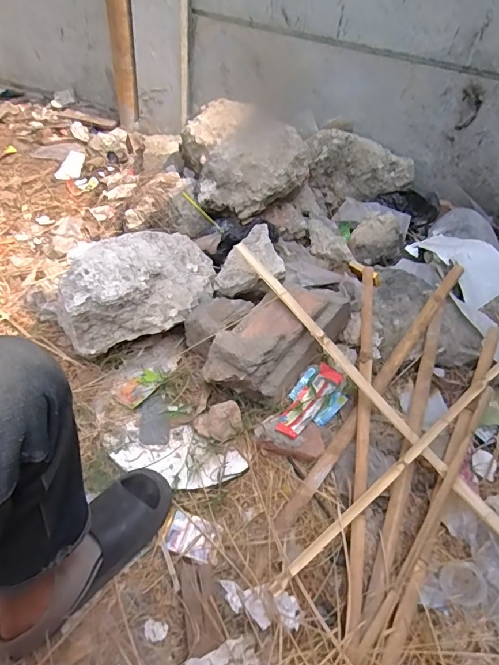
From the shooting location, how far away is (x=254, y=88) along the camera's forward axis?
1385 millimetres

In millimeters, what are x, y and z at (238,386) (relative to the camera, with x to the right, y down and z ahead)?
(-22, 110, 885)

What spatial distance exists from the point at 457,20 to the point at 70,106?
4.294 ft

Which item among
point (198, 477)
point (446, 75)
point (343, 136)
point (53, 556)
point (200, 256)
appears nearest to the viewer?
point (53, 556)

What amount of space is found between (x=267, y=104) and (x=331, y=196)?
35.8 centimetres

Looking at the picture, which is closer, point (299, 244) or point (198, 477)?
point (198, 477)

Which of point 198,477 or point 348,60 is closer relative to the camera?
point 198,477

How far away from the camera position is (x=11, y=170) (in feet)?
4.570

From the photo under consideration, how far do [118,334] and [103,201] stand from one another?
2.110 feet

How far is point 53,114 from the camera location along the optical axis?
1598 mm

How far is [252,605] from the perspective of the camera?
0.697 meters

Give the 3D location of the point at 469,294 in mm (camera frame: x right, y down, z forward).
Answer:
(590, -101, 1164)

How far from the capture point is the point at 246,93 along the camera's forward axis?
55.23 inches

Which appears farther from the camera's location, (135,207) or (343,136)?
(343,136)

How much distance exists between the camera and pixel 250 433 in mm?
871

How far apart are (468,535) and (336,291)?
1.909 ft

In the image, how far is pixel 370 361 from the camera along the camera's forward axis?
0.946m

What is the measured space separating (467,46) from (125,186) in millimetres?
1038

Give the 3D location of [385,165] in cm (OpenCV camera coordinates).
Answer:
(41.8, -51.5, 133.6)

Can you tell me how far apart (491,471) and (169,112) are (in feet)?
4.834

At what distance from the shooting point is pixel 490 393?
887mm

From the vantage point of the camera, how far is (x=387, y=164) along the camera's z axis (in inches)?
52.58

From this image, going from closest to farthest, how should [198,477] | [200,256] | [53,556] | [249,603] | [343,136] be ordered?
1. [53,556]
2. [249,603]
3. [198,477]
4. [200,256]
5. [343,136]
